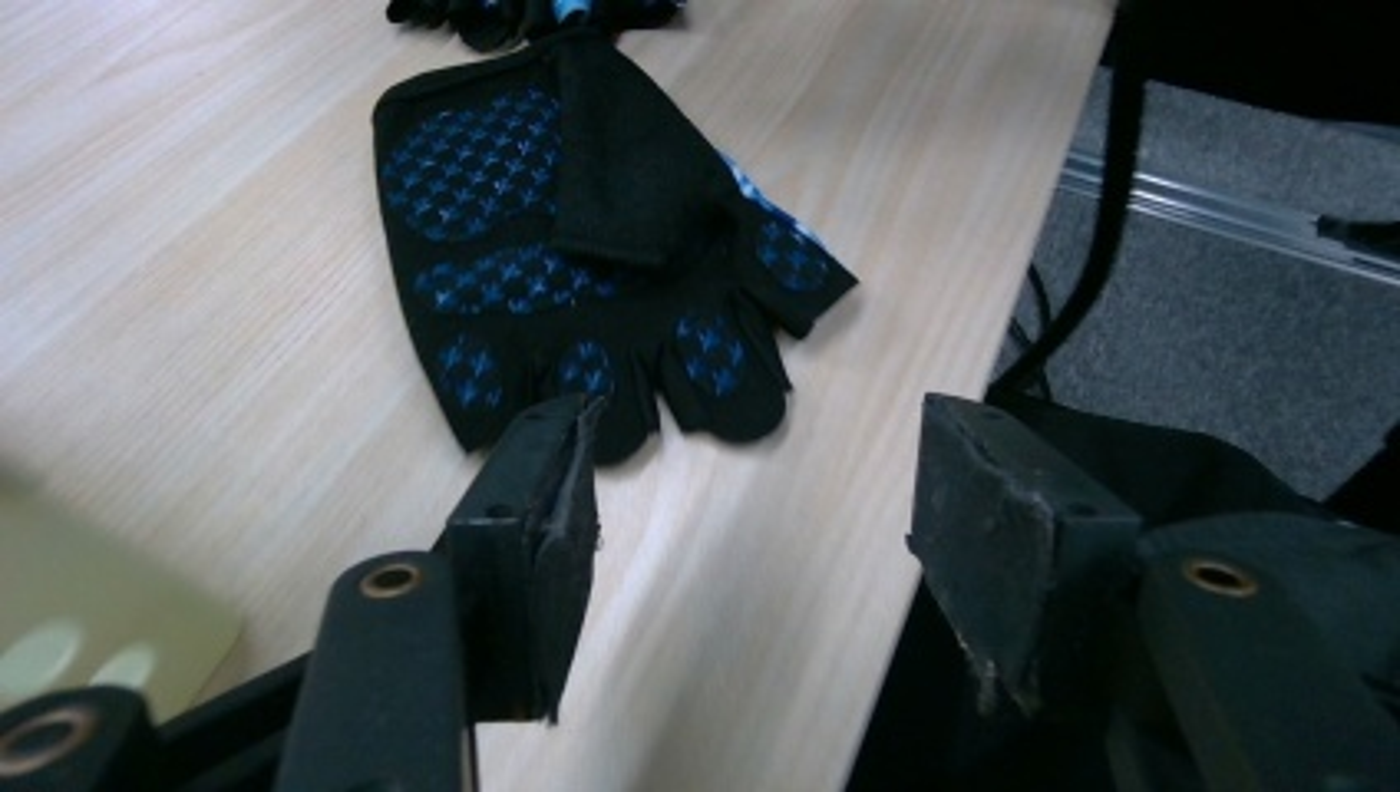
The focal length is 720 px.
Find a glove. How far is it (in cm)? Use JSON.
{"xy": [605, 272], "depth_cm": 16.0}
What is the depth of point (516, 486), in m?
0.075
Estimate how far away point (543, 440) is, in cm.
8.5
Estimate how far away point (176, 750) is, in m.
0.057
